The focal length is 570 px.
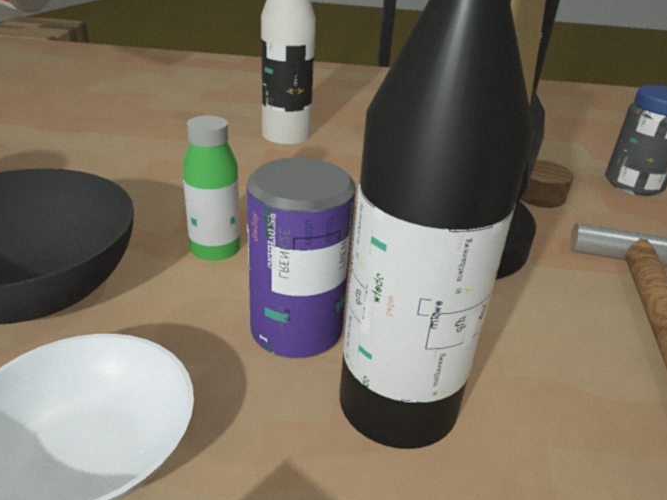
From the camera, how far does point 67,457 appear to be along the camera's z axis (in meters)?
0.31

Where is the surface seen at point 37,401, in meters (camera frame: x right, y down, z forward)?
(-0.171, 0.087, 0.330)

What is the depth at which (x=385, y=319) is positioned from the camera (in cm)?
28.5

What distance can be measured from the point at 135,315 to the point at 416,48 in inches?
11.22

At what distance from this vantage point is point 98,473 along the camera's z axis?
303 mm

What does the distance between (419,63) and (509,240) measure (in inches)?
10.54

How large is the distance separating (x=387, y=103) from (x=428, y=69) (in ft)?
0.08

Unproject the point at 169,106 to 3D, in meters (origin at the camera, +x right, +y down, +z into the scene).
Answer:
(-0.219, -0.192, 0.765)

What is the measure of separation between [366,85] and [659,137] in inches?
17.42

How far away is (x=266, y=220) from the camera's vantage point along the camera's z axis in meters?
0.33

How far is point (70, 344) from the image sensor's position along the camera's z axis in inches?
13.47

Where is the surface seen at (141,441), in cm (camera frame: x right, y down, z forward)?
(-10.8, 10.7, 32.1)

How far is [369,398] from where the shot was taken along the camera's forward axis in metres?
0.32

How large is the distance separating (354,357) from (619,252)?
30.9 centimetres

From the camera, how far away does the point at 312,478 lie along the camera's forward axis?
0.31m

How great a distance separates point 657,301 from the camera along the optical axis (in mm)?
429

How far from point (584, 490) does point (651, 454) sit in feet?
0.18

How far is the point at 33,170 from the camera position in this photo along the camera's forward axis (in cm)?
46.2
